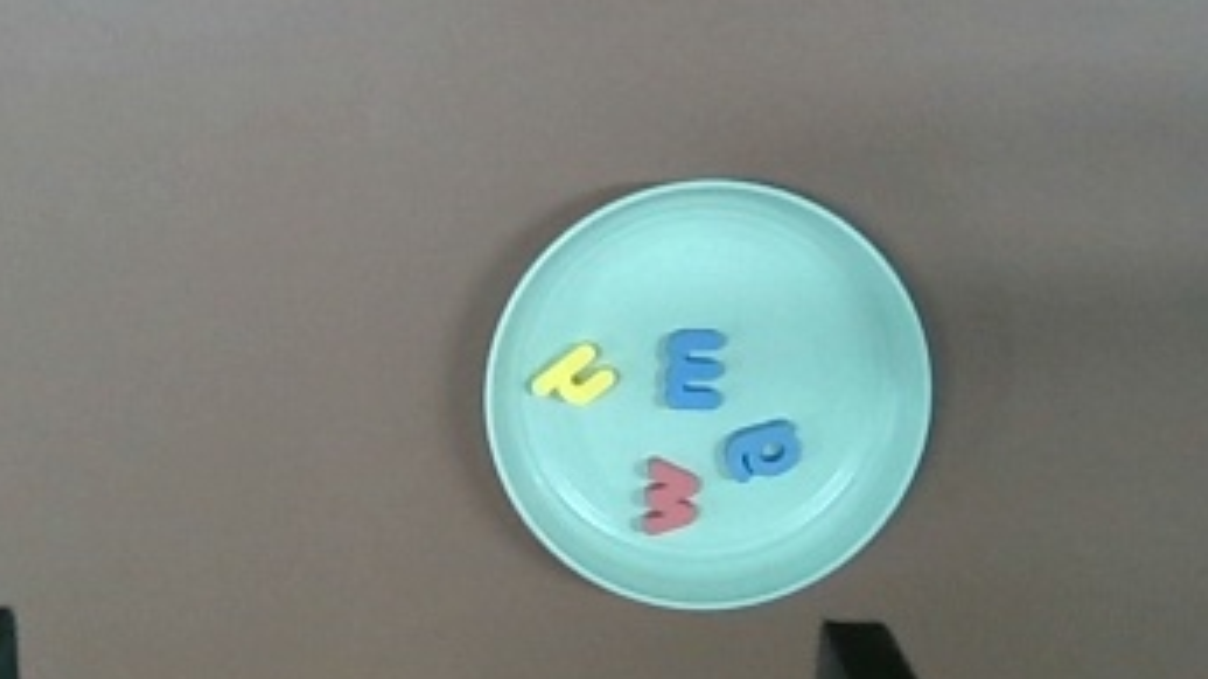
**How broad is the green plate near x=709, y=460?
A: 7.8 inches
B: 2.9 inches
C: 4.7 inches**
A

